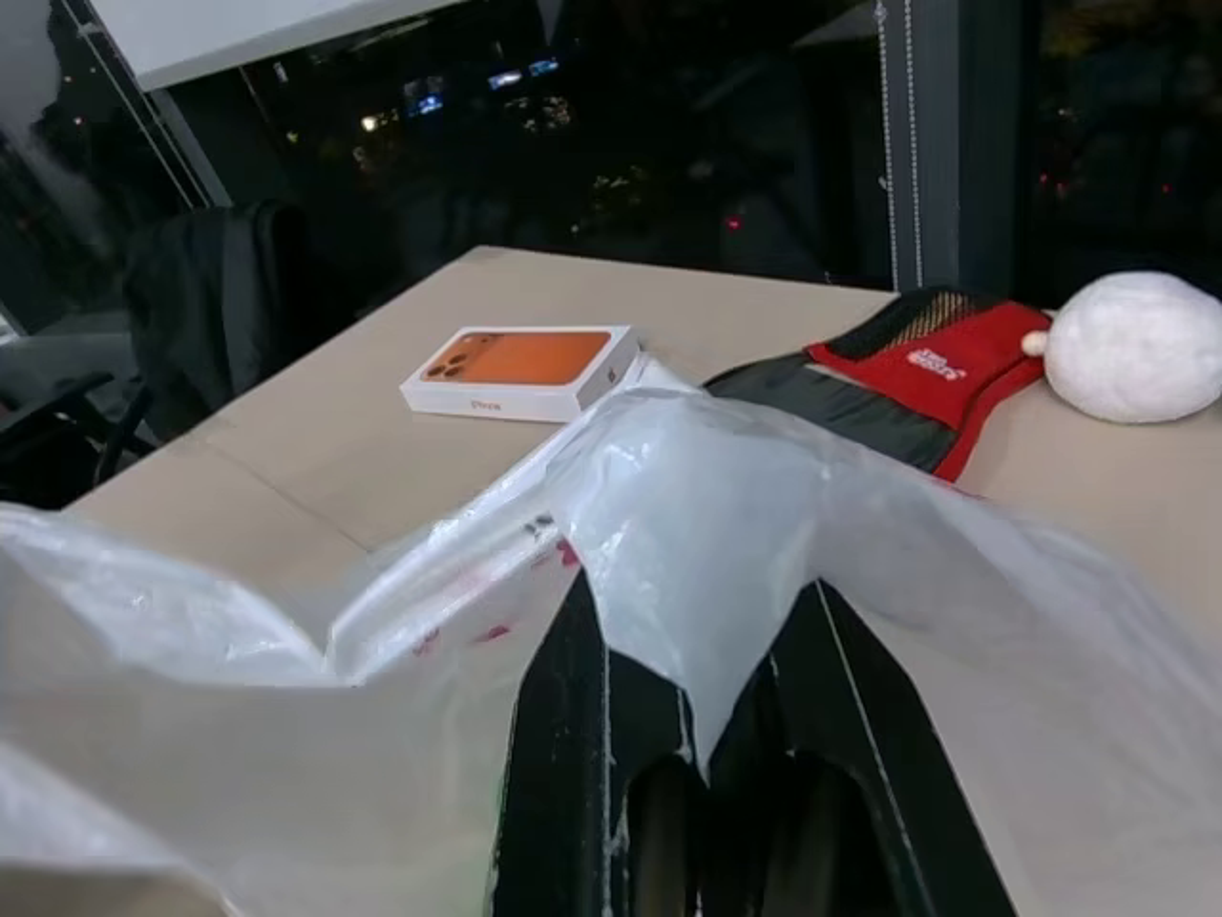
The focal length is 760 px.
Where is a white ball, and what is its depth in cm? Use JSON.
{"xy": [1135, 346], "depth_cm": 35.6}
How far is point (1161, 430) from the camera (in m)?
0.37
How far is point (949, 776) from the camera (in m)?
0.06
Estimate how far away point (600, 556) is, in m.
0.07
